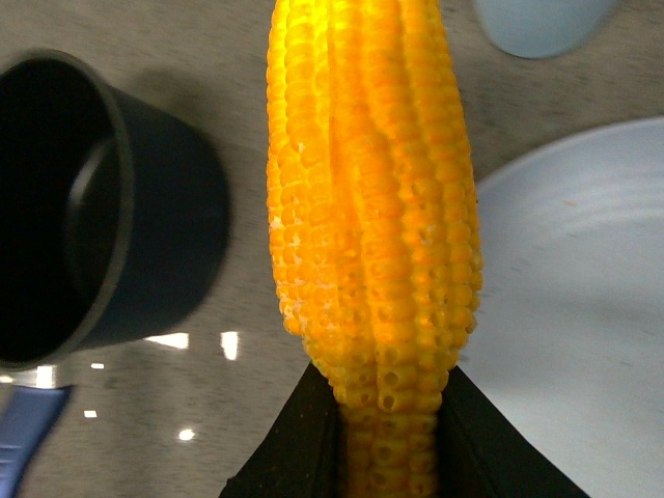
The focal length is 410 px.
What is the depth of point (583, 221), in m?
0.184
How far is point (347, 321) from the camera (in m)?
0.072
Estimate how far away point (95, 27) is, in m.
0.345
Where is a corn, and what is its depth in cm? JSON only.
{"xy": [371, 210], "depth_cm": 7.2}
